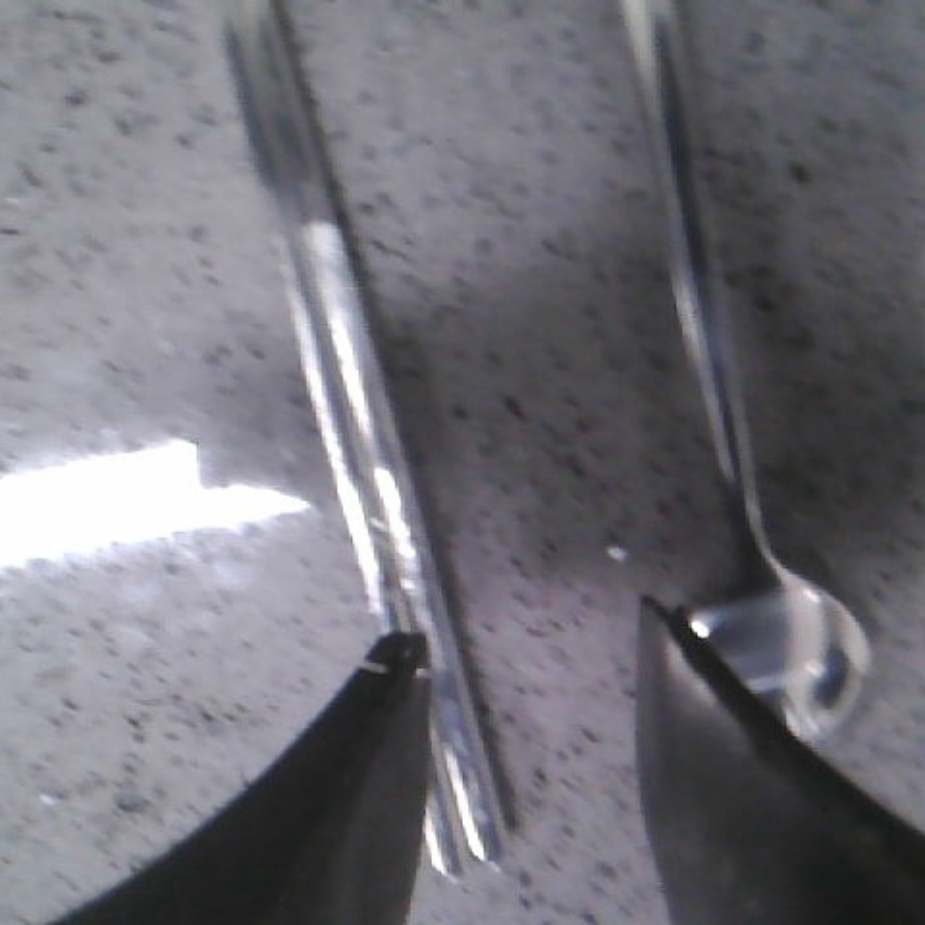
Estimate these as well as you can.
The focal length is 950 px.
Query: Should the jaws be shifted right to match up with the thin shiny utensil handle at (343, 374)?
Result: Nope
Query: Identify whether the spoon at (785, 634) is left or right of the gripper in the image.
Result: Right
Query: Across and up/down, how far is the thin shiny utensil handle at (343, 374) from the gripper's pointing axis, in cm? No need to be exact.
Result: 3 centimetres to the left and 3 centimetres up
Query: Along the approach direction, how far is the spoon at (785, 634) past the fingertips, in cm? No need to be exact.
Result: About 5 centimetres
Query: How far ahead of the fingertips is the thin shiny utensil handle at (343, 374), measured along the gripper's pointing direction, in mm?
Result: About 51 millimetres
